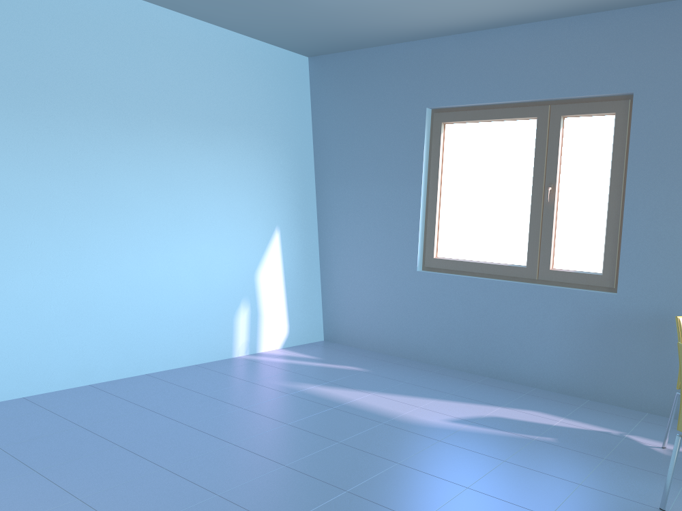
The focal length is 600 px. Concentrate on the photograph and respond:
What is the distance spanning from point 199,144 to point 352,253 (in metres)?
1.56

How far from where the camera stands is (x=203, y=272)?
436cm

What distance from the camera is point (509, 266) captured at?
4322 millimetres

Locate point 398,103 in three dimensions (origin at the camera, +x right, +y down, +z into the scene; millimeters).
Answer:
(458, -1206, 4803)

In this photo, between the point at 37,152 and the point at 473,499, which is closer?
the point at 473,499

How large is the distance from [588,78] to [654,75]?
386 mm

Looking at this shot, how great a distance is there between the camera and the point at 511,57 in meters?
4.22

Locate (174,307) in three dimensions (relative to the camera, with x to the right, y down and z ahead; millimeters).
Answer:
(-1149, 360, 4174)

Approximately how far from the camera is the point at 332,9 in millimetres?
4050

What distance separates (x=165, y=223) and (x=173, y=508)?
7.36 feet

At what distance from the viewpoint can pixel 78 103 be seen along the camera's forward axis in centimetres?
367

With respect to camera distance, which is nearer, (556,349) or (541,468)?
(541,468)

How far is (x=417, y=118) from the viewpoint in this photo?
4.70 metres

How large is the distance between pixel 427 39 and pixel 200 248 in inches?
92.1

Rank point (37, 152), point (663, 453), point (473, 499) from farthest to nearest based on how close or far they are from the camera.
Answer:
point (37, 152) > point (663, 453) > point (473, 499)

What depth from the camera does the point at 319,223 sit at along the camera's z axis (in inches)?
211

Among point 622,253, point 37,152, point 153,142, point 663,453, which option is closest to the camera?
point 663,453

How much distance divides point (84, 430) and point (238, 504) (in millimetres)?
1115

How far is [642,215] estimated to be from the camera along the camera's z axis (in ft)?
12.2

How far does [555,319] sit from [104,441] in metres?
2.87

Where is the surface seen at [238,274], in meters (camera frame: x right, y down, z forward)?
(-0.78, 0.14, 4.61)

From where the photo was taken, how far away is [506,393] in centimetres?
401

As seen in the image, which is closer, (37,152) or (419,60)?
(37,152)
